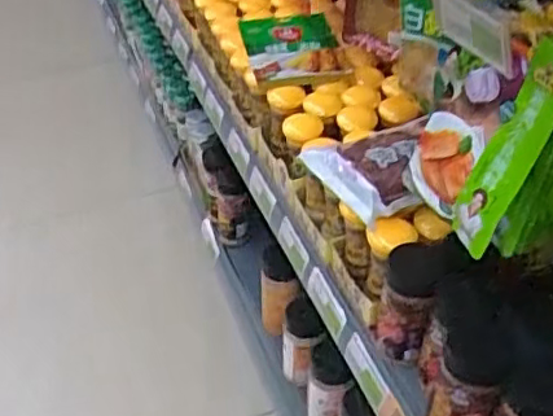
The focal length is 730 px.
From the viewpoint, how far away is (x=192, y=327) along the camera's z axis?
4.323 feet

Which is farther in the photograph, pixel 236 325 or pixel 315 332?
pixel 236 325

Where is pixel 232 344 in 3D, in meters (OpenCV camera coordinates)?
(-0.073, 0.225, 1.202)

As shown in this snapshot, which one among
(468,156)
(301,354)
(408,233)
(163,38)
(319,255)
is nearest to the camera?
(468,156)

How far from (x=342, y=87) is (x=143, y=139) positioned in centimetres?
73.1

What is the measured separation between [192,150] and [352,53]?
40.6cm

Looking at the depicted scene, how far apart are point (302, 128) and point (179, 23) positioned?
1.348 ft

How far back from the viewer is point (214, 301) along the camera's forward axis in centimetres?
122.8

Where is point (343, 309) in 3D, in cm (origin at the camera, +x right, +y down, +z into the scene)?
(7.3, 11.0, 79.5)

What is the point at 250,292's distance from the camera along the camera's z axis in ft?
3.737

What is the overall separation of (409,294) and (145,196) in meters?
0.992

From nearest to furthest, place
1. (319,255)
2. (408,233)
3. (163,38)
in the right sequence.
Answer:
(408,233) → (319,255) → (163,38)

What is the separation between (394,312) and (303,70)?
0.334 meters

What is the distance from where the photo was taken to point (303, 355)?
91.6 centimetres

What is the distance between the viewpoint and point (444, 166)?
23.96 inches

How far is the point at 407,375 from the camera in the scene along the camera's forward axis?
28.32 inches

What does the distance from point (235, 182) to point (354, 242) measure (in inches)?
13.95

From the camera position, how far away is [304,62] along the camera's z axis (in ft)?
2.909

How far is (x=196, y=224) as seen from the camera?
1250 millimetres

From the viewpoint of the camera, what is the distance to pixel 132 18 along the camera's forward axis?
1.412 metres

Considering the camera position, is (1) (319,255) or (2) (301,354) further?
(2) (301,354)

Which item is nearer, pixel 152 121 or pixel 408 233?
pixel 408 233

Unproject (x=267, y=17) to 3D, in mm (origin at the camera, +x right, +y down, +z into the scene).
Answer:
(-12, -256, 973)
